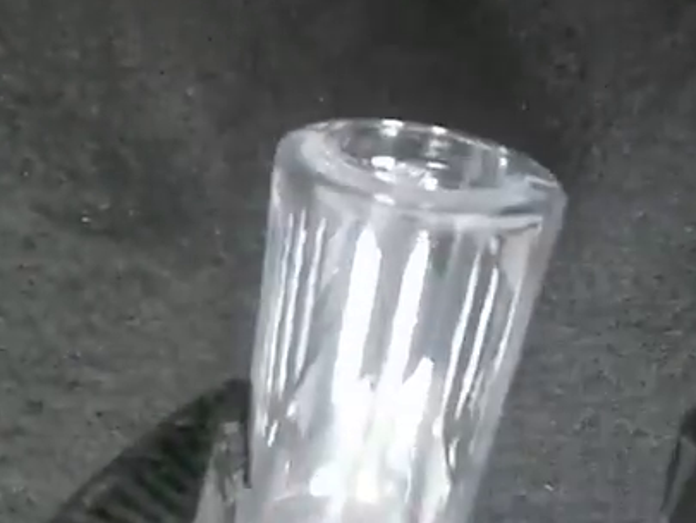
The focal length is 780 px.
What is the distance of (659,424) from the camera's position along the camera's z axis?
0.533ft

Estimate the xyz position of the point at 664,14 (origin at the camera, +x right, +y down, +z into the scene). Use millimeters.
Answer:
(48, -38, 123)

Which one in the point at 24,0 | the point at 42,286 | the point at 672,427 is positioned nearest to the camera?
the point at 24,0

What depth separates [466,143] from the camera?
0.129m

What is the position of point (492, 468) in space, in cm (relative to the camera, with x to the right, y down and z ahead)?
(3.1, 4.4, 16.6)

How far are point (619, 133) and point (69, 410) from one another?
0.374ft

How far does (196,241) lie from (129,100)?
0.026 meters

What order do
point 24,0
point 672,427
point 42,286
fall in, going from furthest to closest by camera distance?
point 672,427
point 42,286
point 24,0

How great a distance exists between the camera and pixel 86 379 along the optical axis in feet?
0.489

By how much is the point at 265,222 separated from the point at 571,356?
6.6 centimetres

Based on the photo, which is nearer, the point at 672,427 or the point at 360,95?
the point at 360,95

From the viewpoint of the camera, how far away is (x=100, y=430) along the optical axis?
0.155 metres

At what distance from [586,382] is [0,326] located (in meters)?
0.113

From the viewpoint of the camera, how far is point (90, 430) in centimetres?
15.5

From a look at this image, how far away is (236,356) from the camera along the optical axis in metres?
0.149

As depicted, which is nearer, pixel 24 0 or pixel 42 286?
pixel 24 0

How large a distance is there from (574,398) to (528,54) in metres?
0.071

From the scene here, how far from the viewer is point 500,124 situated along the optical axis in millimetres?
130

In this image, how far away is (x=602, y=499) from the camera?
0.566 feet

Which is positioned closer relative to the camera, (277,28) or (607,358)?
(277,28)

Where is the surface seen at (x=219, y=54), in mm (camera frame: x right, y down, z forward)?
(-20, -32, 122)

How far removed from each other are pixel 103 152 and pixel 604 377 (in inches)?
4.07

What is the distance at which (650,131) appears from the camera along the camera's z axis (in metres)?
0.132
